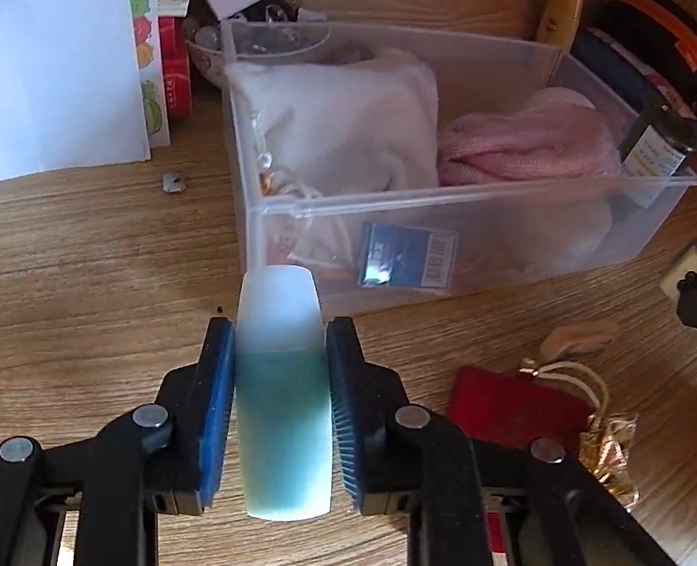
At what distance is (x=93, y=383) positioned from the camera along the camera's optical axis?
0.16 m

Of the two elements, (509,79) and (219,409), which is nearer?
(219,409)

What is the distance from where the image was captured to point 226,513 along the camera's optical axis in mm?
143

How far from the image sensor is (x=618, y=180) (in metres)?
0.18

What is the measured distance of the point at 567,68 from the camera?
284mm

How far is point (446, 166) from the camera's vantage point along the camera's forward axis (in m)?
0.24

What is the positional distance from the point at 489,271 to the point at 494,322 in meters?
0.03

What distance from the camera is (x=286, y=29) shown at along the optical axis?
234mm

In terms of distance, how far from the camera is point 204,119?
11.06 inches

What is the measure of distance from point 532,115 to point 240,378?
0.733 ft

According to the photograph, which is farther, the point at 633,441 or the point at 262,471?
the point at 633,441

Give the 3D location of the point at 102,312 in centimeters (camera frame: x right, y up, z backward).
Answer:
(-11.0, -1.6, -18.2)

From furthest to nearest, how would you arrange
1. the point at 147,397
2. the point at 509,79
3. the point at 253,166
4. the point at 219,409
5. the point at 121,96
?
the point at 509,79 > the point at 121,96 > the point at 147,397 > the point at 253,166 > the point at 219,409

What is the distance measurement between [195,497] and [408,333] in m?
0.15

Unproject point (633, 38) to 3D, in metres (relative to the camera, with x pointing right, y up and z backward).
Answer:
(0.316, 0.239, -0.355)

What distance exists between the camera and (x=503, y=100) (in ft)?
1.02

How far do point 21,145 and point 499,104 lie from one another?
0.34 m

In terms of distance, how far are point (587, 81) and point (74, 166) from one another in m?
0.36

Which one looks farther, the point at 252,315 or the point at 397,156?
the point at 397,156

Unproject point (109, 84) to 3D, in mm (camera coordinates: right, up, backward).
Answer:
(-129, 107, -202)

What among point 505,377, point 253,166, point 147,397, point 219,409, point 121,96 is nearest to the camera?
point 219,409

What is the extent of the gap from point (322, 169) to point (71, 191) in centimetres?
15.6

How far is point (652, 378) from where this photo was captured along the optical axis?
204mm
